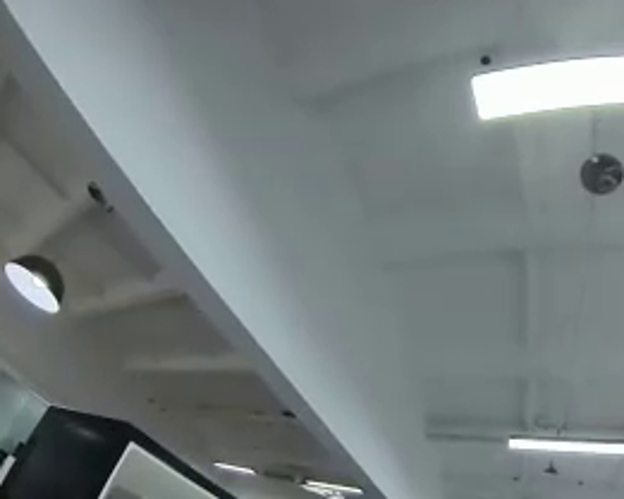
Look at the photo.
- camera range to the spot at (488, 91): 141.9 centimeters
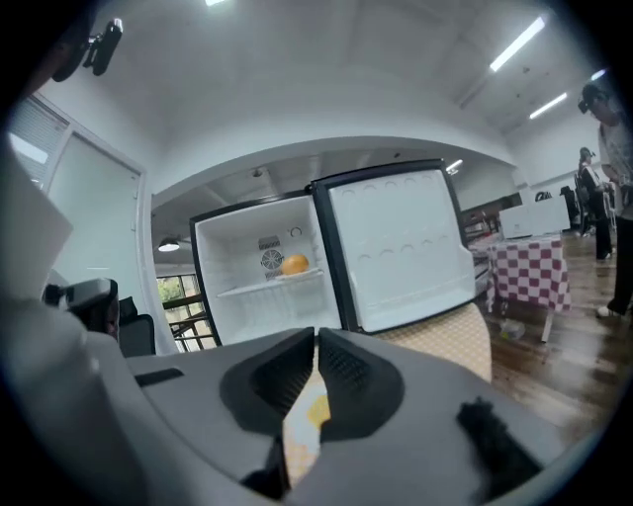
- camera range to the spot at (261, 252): 59.8 centimeters
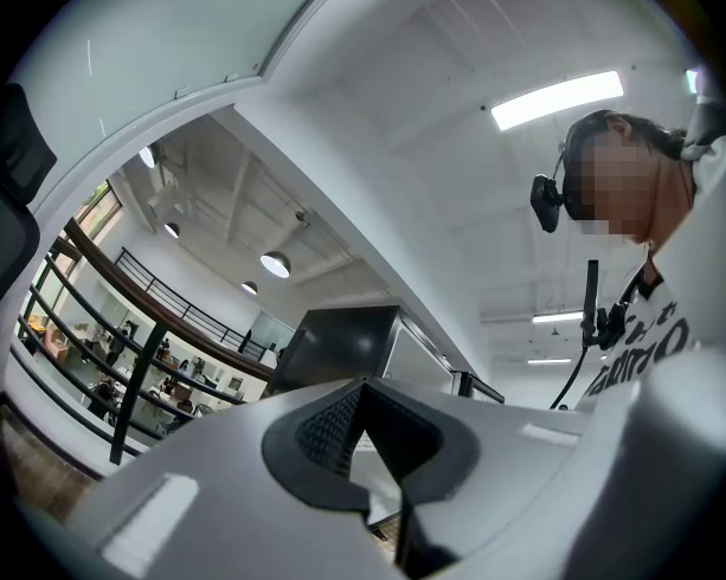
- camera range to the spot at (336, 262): 423.2 centimeters
